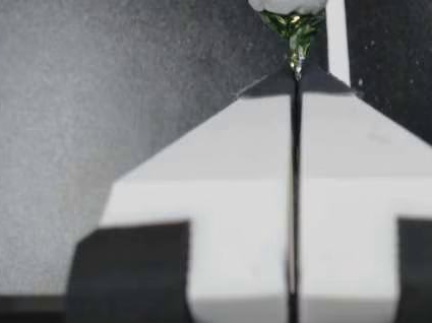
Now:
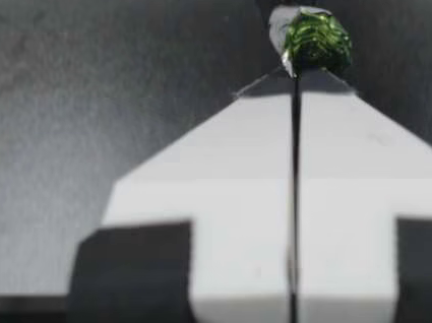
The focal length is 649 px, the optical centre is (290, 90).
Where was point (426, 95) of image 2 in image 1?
out of view
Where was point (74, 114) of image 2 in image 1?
out of view
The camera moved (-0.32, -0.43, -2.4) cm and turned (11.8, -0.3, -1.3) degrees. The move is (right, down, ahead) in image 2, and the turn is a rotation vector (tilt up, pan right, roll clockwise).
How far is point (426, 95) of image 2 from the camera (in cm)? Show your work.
Same point in image 1: out of view, so can't triangulate
Estimated depth ~ 35.6 cm
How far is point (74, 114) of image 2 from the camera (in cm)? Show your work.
Same point in image 1: out of view, so can't triangulate
Estimated depth ~ 37.0 cm
